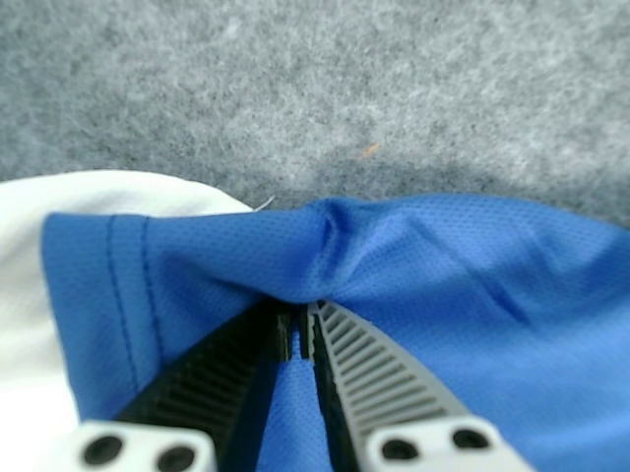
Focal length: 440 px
Depth to the spot at (497,106), please. A rough figure will do. Answer in a sentence. The spot at (497,106) lies at roughly 110 millimeters from the camera.
Is it more than 86 millimeters from the camera to the blue shirt at (423,266)? Yes or no? yes
distance from camera to the spot at (183,164)? A rough figure will do. Answer in a sentence. Along the camera's viewing axis, the spot at (183,164) is 114 millimeters out.
How far apart are the blue shirt at (423,266) and the spot at (188,30) in real space, point to point? A rough figure will do. Answer in a sentence. The spot at (188,30) lies at a distance from the blue shirt at (423,266) of about 80 millimeters.
Say how far the spot at (183,164) is from the spot at (497,106). A rough figure will do. Answer in a sentence. The actual distance between the spot at (183,164) and the spot at (497,106) is close to 80 millimeters.
Along the viewing direction, how far away is the spot at (188,30)? A rough figure will do. Answer in a sentence. The range from the camera to the spot at (188,30) is 106 millimeters.
